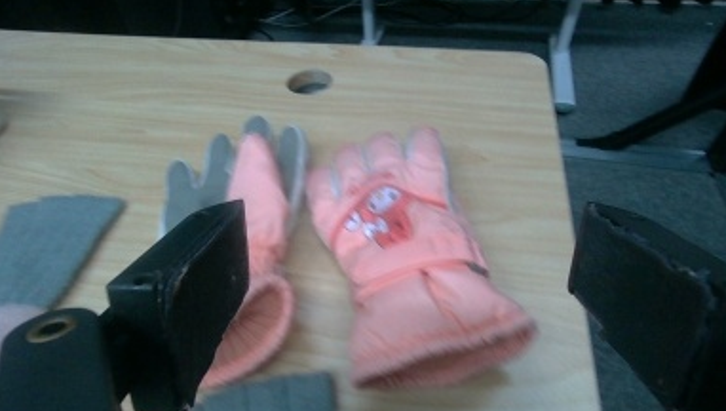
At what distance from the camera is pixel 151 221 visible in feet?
1.072

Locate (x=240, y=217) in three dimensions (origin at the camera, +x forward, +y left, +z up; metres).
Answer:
(0.090, 0.027, -0.003)

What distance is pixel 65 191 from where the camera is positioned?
0.360 m

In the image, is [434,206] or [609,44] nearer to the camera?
[434,206]

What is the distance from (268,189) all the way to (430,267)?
0.399ft

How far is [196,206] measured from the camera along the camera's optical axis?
295mm

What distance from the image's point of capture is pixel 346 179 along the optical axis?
287 millimetres

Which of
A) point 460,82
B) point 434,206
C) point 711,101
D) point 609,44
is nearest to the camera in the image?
point 434,206

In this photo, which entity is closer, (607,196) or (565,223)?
(565,223)

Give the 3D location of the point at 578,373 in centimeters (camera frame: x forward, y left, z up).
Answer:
(22.8, -12.1, -9.4)

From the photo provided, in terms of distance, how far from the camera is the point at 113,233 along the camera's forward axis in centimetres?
32.0

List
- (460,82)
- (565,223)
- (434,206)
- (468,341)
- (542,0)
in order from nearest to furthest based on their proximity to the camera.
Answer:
(468,341) < (434,206) < (565,223) < (460,82) < (542,0)

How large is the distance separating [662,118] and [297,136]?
1.148m

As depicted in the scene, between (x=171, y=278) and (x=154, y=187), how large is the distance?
1.071 ft

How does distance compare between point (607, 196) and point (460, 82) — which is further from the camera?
point (607, 196)

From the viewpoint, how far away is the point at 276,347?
0.229 metres

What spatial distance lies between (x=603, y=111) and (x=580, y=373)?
1.365 meters

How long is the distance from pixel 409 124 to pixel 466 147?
0.060 m

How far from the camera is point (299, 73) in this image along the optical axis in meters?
0.465

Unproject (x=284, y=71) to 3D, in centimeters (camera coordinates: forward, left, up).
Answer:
(46.9, 8.9, 15.2)

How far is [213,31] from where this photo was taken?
5.320ft

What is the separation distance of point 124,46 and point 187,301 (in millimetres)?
592

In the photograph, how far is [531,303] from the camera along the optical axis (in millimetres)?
258
